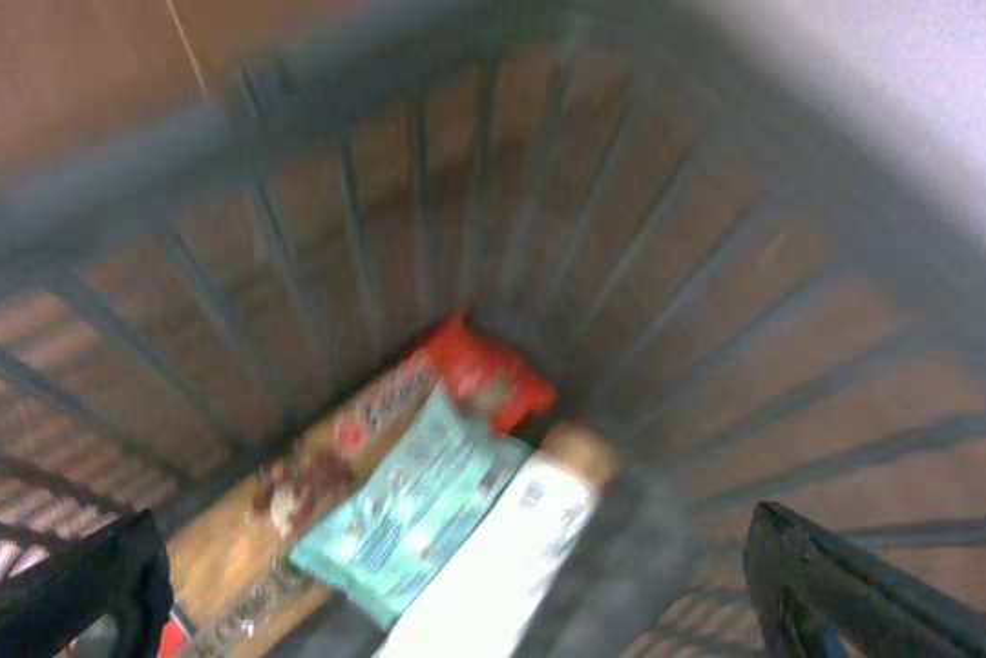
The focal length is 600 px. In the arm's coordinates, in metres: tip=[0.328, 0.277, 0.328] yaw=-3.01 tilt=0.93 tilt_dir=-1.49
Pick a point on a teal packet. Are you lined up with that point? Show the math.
Teal packet: at (378, 547)
Spot straight below the gripper: (422, 607)
Offset right in the image ~ -0.026 m
Offset up in the image ~ 0.031 m
Image right, in the arm's axes = (cos(yaw), sin(yaw)) = (cos(-3.01), sin(-3.01)) = (-0.991, -0.131)
Image up, in the arm's axes = (-sin(yaw), cos(yaw)) = (0.131, -0.991)
Move = offset right * image right + offset up * image up = -0.026 * (-0.991, -0.131) + 0.031 * (0.131, -0.991) = (0.030, -0.027) m
Goal = tip + move = (0.328, 0.277) + (0.030, -0.027) = (0.358, 0.250) m
Distance to move = sqrt(0.030**2 + (-0.027)**2) = 0.040 m
Lined up (within 0.02 m)? 0.040 >= 0.02, so no
